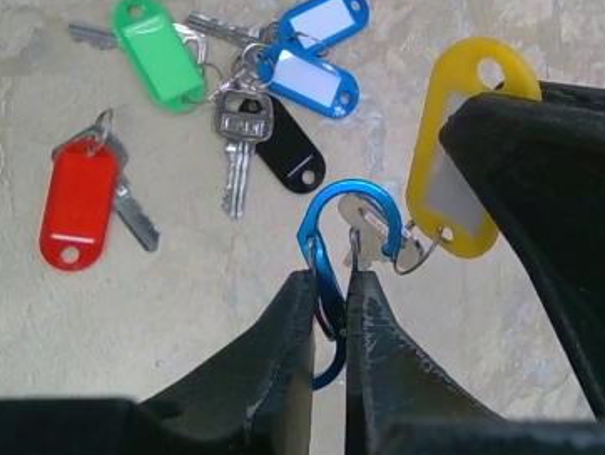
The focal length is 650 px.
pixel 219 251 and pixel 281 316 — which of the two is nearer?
pixel 281 316

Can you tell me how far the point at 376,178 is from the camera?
0.300m

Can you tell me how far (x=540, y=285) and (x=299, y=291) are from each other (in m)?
0.046

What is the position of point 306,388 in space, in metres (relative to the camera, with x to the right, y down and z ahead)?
(0.001, 0.023, 0.097)

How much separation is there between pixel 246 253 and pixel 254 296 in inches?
0.73

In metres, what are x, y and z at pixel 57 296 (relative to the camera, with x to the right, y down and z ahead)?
(-0.089, 0.025, 0.250)

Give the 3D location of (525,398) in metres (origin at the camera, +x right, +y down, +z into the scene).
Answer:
(0.116, 0.089, 0.334)

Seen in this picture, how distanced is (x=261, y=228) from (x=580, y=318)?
18.8 centimetres

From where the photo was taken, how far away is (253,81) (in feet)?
0.903

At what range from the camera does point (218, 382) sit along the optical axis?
0.282 feet

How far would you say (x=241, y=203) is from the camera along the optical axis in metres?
0.275

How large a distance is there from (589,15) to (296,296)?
1.030ft

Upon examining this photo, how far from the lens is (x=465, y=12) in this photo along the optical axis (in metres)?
0.320

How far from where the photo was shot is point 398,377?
86 mm

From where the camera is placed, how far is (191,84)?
10.34 inches

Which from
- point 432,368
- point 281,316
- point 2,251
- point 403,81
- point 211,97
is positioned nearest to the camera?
point 432,368

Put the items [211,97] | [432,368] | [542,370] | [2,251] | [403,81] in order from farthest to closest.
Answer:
[542,370] → [403,81] → [211,97] → [2,251] → [432,368]

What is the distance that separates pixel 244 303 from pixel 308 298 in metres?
0.155

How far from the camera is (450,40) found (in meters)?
0.317

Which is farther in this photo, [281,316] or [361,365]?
[281,316]

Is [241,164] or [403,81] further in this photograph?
[403,81]

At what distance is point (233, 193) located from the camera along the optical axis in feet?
0.898

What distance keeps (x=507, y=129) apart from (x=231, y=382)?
57 millimetres
